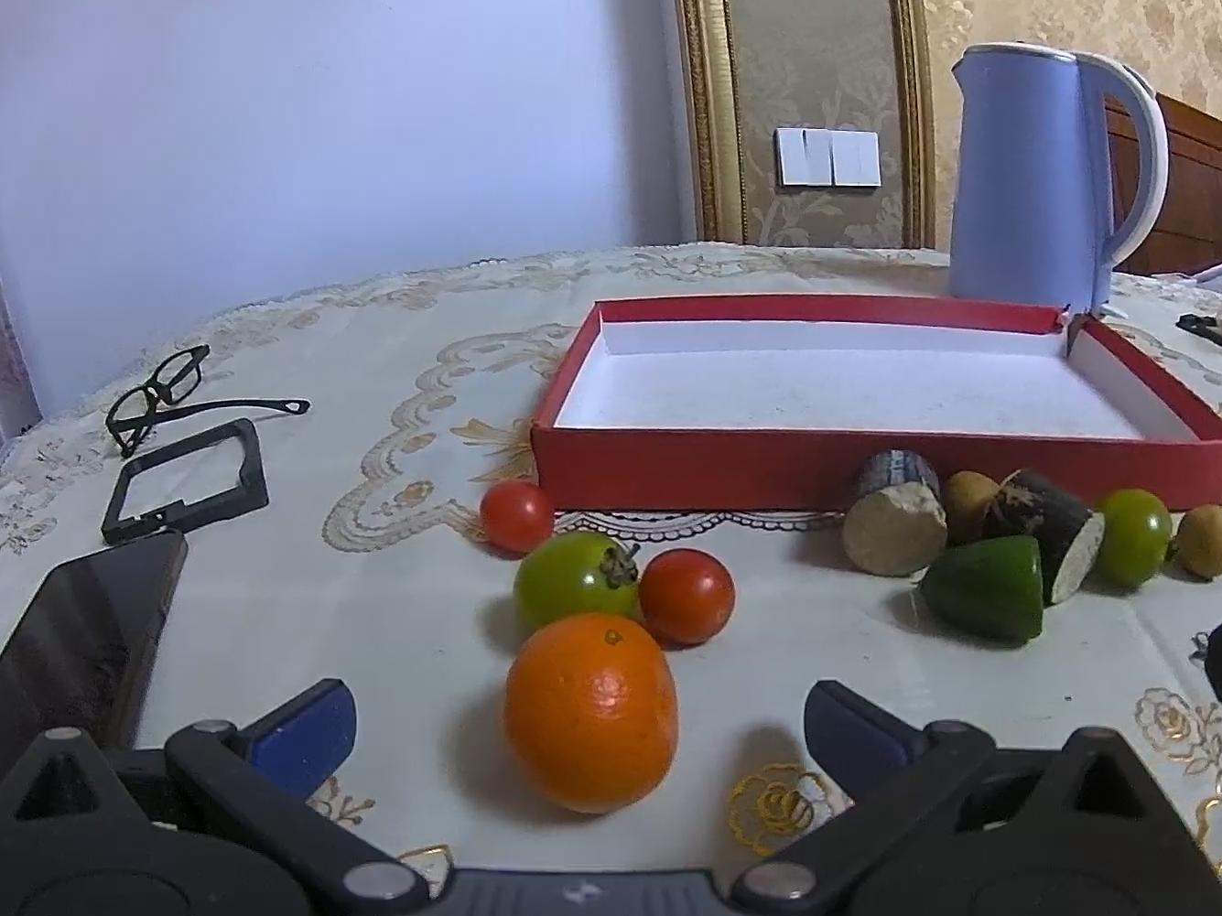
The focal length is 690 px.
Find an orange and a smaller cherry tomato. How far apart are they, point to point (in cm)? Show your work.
Orange: at (588, 690), depth ≈ 13.1 cm
Smaller cherry tomato: at (516, 512), depth ≈ 23.7 cm
Gap across the image ≈ 4.3 cm
Depth gap = 23.7 − 13.1 = 10.6 cm
Straight-line distance = √(gap across the image² + depth gap²) = √(4.3² + 10.6²) = 11.4 cm
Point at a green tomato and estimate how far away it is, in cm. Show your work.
Location: (578, 570)
Opposite edges: (514, 584), (636, 568)
Size in the image = √((636 − 514)² + (584 − 568)²) = 123 px
True size ≈ 3.4 cm
Distance from the camera = focal length × true size ÷ size in the image = 690 × 3.4 ÷ 123 = 19.1 cm
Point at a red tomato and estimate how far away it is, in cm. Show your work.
Location: (689, 595)
Opposite edges: (641, 581), (732, 611)
Size in the image = √((732 − 641)² + (611 − 581)²) = 96 px
True size ≈ 2.7 cm
Distance from the camera = focal length × true size ÷ size in the image = 690 × 2.7 ÷ 96 = 19.4 cm
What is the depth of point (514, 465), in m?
0.30
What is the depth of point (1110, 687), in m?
0.15
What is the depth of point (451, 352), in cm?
46.0
